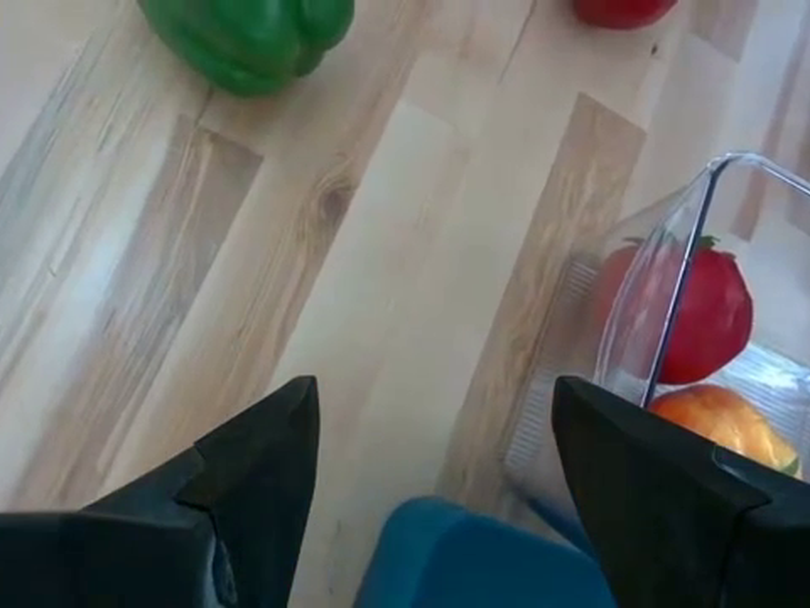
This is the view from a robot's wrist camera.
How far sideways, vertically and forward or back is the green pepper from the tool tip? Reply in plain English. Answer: Your fingertips get to the green pepper if you move the hand 5.8cm left, 7.9cm up and 12.1cm forward.
